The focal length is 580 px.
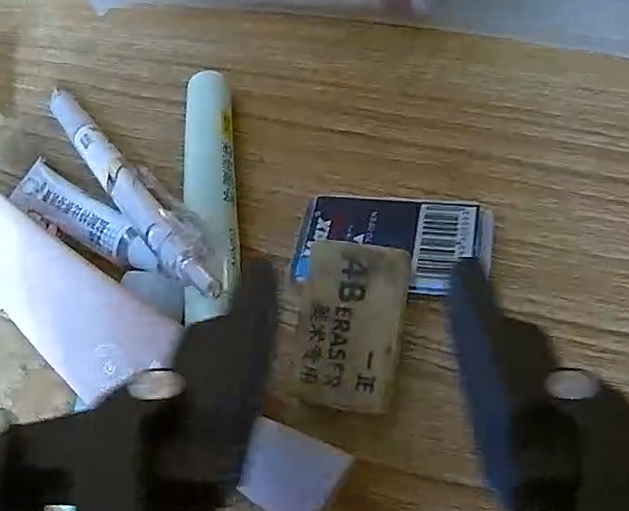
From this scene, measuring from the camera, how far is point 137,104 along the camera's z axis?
21.2 cm

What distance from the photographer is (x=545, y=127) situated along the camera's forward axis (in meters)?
0.16

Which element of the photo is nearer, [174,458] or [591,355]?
[174,458]

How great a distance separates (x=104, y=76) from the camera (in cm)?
22.6

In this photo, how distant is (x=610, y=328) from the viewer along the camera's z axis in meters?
0.13

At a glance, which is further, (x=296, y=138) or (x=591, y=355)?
(x=296, y=138)

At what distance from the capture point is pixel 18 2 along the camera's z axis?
0.28 metres

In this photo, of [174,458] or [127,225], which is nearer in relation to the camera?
[174,458]

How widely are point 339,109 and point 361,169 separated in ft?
0.09

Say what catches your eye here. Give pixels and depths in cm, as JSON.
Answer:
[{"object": "tan eraser", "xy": [355, 327], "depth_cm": 13.8}]

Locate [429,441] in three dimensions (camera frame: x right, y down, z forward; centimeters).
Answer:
(2.6, 4.5, 13.2)

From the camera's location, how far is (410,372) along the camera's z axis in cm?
14.2

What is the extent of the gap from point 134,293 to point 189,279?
0.78 inches

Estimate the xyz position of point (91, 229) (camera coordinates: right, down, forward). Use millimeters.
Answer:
(-68, -6, 169)

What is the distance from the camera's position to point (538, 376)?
8.2 centimetres

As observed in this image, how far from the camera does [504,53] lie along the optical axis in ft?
0.59

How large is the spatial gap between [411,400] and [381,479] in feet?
0.07
